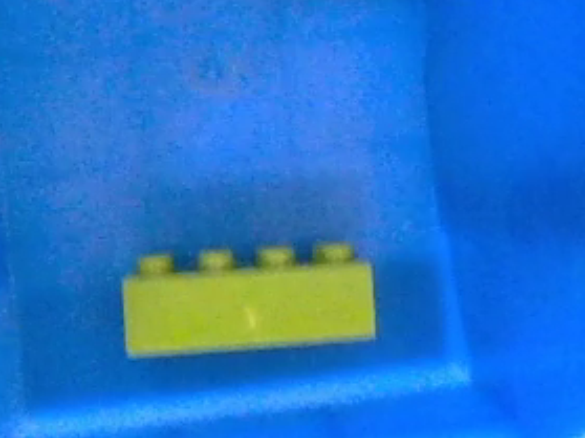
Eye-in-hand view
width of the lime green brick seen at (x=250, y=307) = 2.2 centimetres
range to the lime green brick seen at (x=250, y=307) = 21.2 centimetres
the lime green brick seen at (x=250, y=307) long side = 6.5 centimetres
